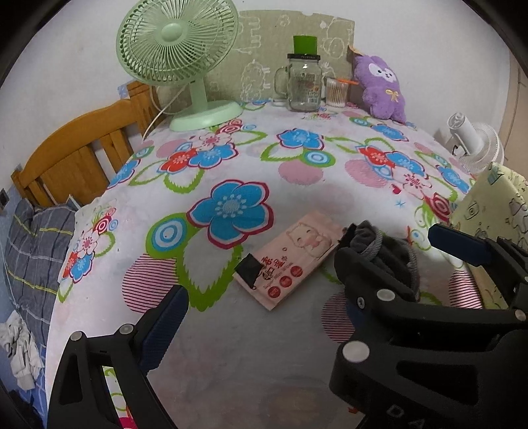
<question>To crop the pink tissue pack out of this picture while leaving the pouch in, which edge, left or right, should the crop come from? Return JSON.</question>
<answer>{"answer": "left"}</answer>
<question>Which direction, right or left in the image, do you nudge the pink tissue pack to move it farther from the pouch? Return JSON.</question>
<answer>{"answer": "left"}</answer>
